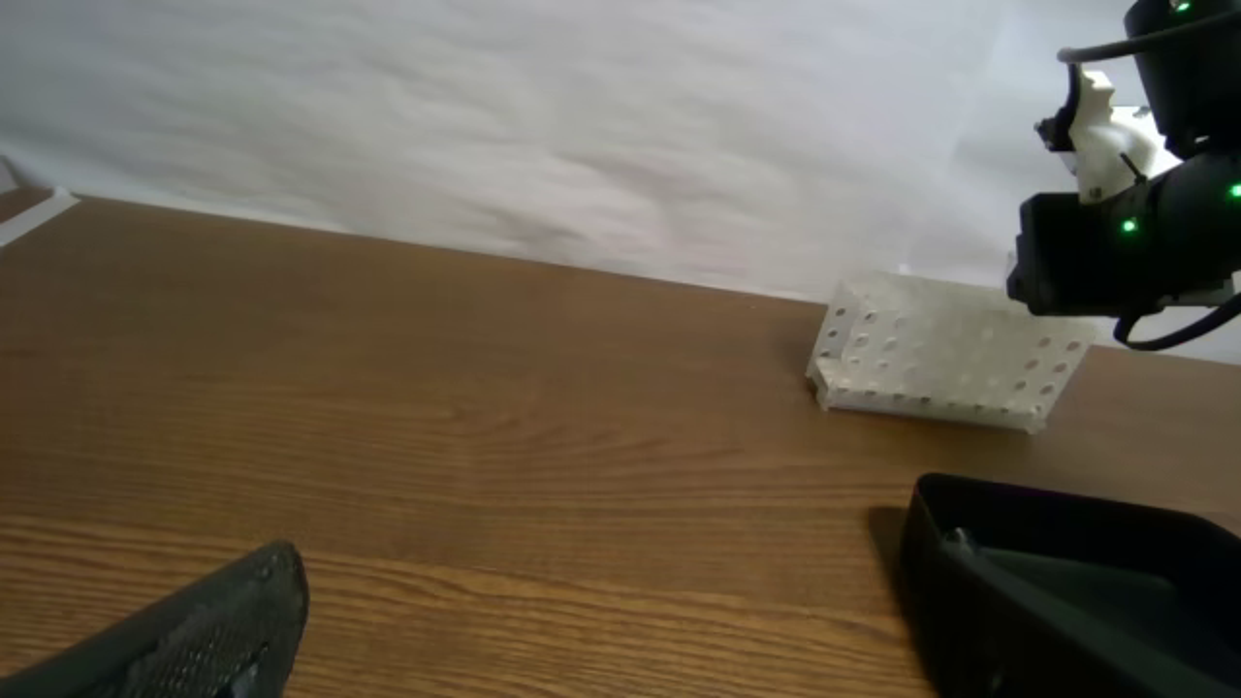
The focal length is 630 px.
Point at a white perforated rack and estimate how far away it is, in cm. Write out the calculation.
Position in the image: (933, 349)
Endpoints: (819, 337), (1077, 366)
Size in pixels = √((1077 - 819)² + (366 - 337)²) = 260 px
Real size ≈ 18.8 cm
Distance from the camera = focal length × real size / size in pixels = 630 × 18.8 / 260 = 45.6 cm
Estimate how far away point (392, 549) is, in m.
0.310
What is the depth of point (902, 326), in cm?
45.0
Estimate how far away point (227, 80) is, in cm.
56.4
